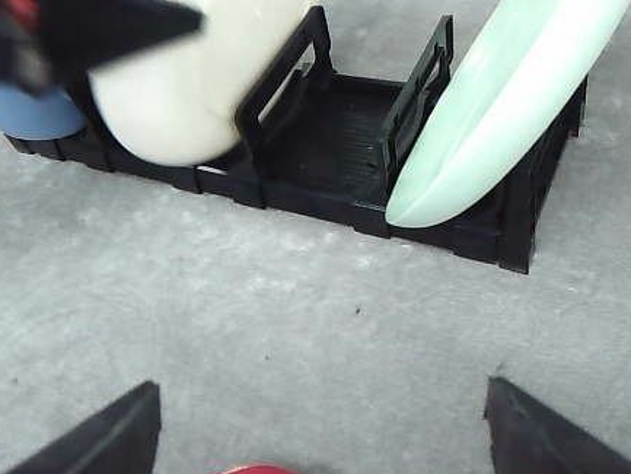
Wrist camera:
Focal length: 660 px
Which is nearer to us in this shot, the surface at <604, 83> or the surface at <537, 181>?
The surface at <537, 181>.
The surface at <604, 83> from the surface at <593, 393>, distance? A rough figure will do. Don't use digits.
Eight inches.
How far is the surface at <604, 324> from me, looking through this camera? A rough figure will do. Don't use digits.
Thirteen inches.
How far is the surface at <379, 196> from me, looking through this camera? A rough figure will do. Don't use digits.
Fifteen inches.
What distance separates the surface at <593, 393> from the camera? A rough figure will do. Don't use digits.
Twelve inches.
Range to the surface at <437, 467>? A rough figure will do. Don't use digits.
Twelve inches.
